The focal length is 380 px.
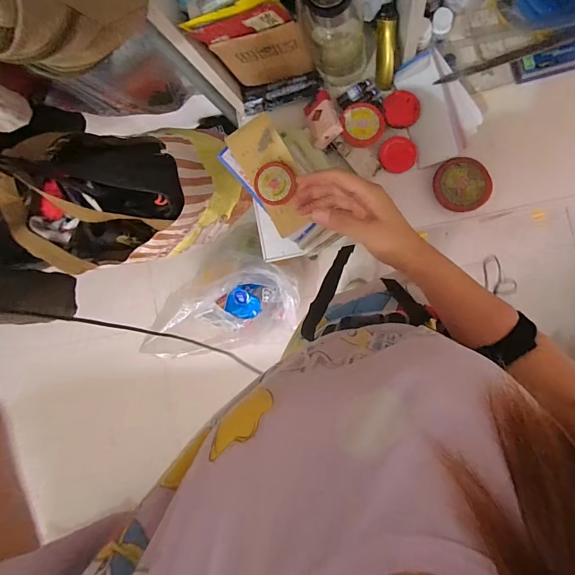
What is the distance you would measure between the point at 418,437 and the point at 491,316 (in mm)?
202

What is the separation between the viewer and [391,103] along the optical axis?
57.7cm

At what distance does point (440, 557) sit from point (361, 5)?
1.975 feet

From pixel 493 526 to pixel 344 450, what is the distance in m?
0.072

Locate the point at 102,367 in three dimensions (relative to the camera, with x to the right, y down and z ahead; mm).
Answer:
(-477, 195, 1088)

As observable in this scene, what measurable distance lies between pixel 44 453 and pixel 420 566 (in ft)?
3.608

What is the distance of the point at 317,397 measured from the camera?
244mm

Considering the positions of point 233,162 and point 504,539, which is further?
point 233,162

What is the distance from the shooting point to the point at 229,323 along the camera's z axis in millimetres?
1260

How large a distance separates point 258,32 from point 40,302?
0.727 m

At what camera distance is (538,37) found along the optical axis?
1.638 feet

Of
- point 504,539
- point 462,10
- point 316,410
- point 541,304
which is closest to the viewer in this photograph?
point 504,539

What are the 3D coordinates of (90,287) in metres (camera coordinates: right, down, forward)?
(-0.677, -0.017, 1.405)

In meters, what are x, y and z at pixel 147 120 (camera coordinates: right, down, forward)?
(-0.398, -0.490, 1.073)

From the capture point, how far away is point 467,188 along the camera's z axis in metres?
0.551

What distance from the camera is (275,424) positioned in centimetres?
23.8

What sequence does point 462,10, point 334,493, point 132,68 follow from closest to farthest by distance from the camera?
point 334,493 → point 462,10 → point 132,68

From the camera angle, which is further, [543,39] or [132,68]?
[132,68]

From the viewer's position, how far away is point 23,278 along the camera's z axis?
81.0 centimetres

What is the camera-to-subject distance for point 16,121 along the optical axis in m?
0.588

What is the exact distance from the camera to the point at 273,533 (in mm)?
195

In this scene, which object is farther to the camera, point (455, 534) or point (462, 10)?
point (462, 10)

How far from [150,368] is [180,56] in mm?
933
